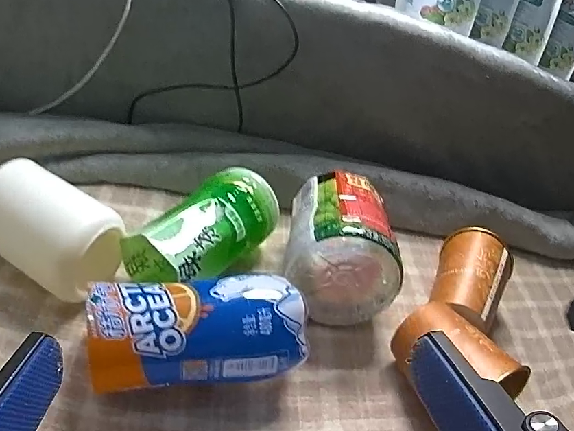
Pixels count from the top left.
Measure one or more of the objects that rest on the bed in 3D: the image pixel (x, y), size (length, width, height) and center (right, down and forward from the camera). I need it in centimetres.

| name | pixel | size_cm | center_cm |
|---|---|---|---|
| blue orange bottle | [249, 327] | [11.5, 4.5, 6.2] | [-5.0, 7.4, 22.2] |

